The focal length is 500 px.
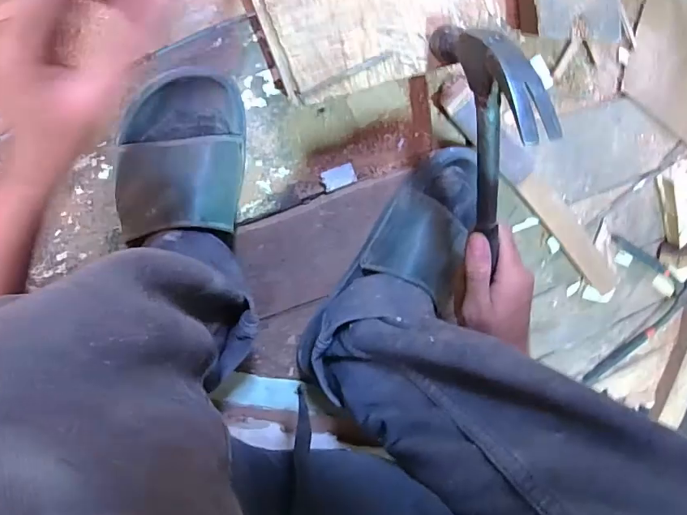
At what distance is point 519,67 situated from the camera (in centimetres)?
26.9

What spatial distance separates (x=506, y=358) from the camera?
27.0cm

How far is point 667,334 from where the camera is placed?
2.276 ft

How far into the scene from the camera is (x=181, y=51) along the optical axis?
0.375 m

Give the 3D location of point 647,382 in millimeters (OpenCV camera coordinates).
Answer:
(546, 213, 742)

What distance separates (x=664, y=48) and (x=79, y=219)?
64.0 centimetres

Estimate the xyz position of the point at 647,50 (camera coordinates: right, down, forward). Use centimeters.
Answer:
(33.4, -22.3, 43.1)

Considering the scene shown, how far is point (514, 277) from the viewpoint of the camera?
14.76 inches

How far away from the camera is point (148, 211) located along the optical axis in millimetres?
373

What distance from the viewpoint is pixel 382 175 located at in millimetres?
457

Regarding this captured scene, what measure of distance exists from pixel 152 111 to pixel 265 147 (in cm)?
10.5

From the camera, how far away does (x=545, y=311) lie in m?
0.590

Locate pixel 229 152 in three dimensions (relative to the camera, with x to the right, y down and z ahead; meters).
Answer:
(-0.092, -0.086, 0.392)

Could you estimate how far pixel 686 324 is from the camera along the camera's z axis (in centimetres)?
66.0
